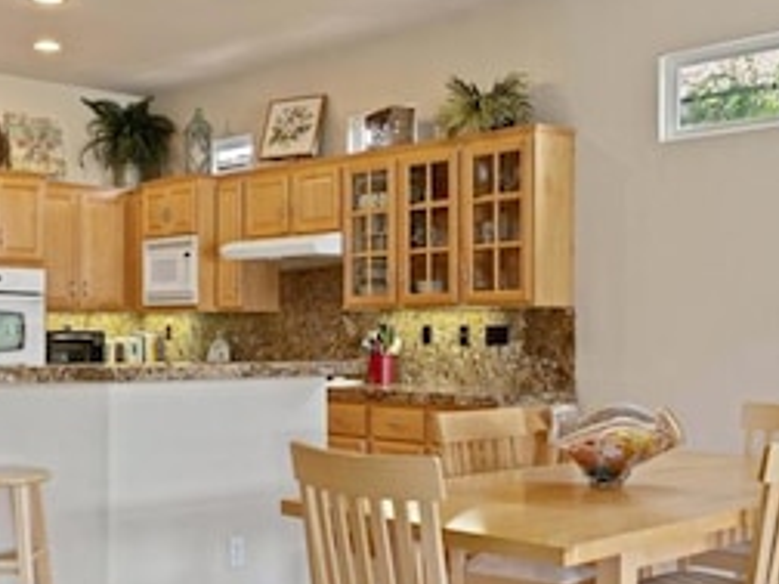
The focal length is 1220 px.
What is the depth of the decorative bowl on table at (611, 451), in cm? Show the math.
Endpoints: (555, 441), (680, 441)
Actual size ≈ 34.2 cm
Apparent size = 680 - 555 = 125 px
Depth = focal length · actual size / apparent size = 1220 · 34.2 / 125 = 333.8 cm
